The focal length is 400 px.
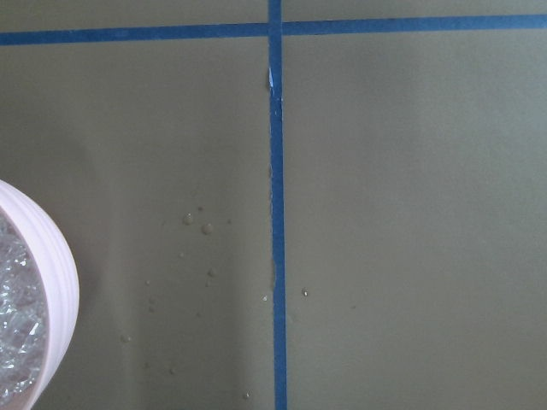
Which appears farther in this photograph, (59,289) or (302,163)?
(302,163)

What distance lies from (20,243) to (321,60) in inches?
10.43

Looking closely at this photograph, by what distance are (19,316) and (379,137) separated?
0.981ft

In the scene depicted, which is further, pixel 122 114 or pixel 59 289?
pixel 122 114

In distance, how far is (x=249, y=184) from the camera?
0.32 m

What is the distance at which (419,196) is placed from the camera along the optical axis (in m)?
0.31

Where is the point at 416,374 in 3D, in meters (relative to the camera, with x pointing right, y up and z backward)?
(0.116, -0.140, -0.323)

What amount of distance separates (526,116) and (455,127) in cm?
5.4

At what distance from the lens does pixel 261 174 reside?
315 mm

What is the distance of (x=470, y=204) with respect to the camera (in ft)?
1.02

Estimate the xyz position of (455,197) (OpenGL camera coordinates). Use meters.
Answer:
(0.142, 0.005, -0.310)

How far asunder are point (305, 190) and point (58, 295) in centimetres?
18.6

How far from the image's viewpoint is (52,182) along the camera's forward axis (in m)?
0.32

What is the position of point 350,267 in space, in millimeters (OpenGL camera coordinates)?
(61, -52, -318)

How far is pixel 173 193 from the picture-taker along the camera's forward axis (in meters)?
0.32

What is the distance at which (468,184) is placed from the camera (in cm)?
30.9

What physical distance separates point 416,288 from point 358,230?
2.61 inches

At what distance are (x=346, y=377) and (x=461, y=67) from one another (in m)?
0.26

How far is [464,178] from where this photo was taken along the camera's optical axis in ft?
1.01

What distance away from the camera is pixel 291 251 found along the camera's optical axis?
31.9cm
